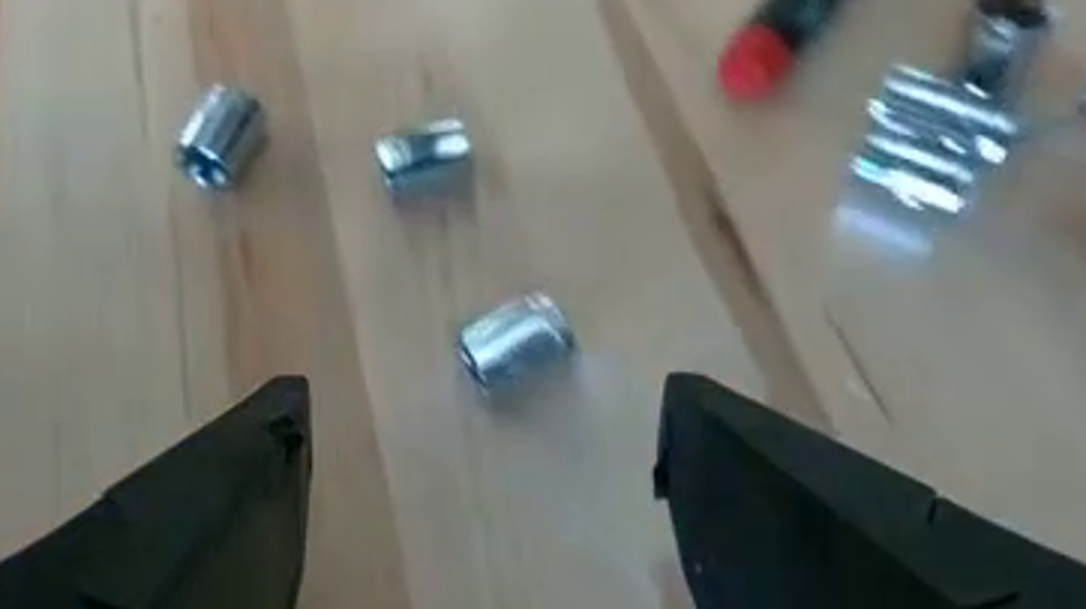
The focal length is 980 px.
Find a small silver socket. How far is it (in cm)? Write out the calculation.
Location: (220, 139)
Edges: (193, 181), (249, 96)
Apparent size = sqrt((249 - 193)^2 + (181 - 96)^2) = 102 px
Real size ≈ 2.5 cm
Distance = focal length * real size / apparent size = 980 * 2.5 / 102 = 24.0 cm
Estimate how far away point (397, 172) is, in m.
0.223
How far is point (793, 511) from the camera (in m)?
0.077
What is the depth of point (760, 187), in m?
0.219
